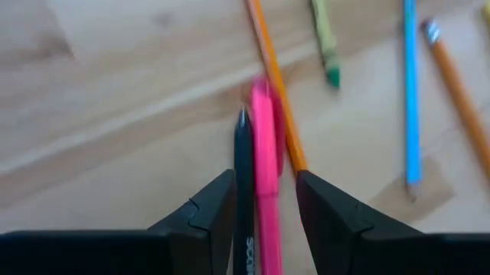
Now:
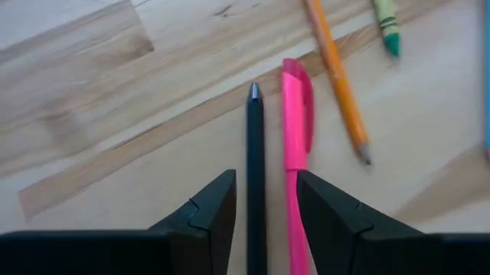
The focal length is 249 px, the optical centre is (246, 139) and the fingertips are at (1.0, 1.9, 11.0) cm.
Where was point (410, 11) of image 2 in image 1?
[348, 47]
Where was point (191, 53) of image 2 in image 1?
[123, 63]
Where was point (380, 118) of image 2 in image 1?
[321, 150]
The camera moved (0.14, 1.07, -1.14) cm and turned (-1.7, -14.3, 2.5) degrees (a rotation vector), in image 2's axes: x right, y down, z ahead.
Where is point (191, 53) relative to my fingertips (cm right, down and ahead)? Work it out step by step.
Match in image 1: (123, 63)
Lens distortion: small
Corrected for the turn = (123, 63) rotated by (1.7, 14.3, -2.5) degrees = (189, 65)
Shift in y = 65 - 53 = 12 px
Pixels from centre = 65 - 139 = -74 px
Depth = (focal length * move down - pixels from centre * move ahead) / shift = (249 * 1.07 - (-74) * (-1.14)) / 12 = (266.43 - 84.36) / 12 = 182.07 / 12 = 15.2 cm
Right of the camera = (x - centre x) * depth / focal length = (191 - 246) * 15.2 / 249 = -3.4 cm
Down from the camera = (y - centre y) * depth / focal length = (53 - 139) * 15.2 / 249 = -5.2 cm
Offset = (right, down, depth) - fingertips = (-3.4, -5.2, 15.2) - (1.0, 1.9, 11.0) = (-4.4, -7.1, 4.2) cm
Between the fingers? no
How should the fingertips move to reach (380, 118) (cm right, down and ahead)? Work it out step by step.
Match in image 1: (321, 150)
Lens distortion: small
Corrected for the turn = (321, 150) rotated by (1.7, 14.3, -2.5) degrees = (396, 138)
Shift in y = 138 - 118 = 20 px
Pixels from centre = 138 - 139 = -1 px
Depth = (focal length * move down - pixels from centre * move ahead) / shift = (249 * 1.07 - (-1) * (-1.14)) / 20 = (266.43 - 1.14) / 20 = 265.29 / 20 = 13.3 cm
Right of the camera = (x - centre x) * depth / focal length = (380 - 246) * 13.3 / 249 = 7.2 cm
Down from the camera = (y - centre y) * depth / focal length = (118 - 139) * 13.3 / 249 = -1.1 cm
Offset = (right, down, depth) - fingertips = (7.2, -1.1, 13.3) - (1.0, 1.9, 11.0) = (6.2, -3.0, 2.3) cm
Between the fingers? no
